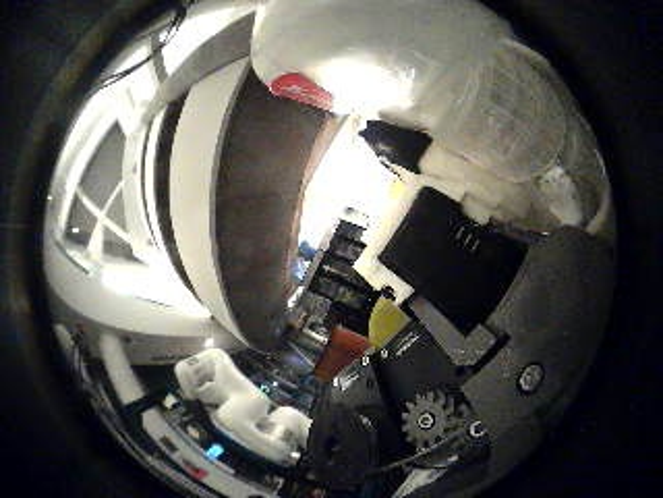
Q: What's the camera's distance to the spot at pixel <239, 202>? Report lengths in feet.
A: about 4.6 ft
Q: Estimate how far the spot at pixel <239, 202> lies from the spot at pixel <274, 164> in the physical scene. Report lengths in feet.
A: about 1.8 ft
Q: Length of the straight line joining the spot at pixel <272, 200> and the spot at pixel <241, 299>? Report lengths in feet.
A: about 5.0 ft
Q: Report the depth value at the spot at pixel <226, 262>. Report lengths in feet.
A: about 5.4 ft
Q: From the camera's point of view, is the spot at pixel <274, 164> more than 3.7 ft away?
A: yes
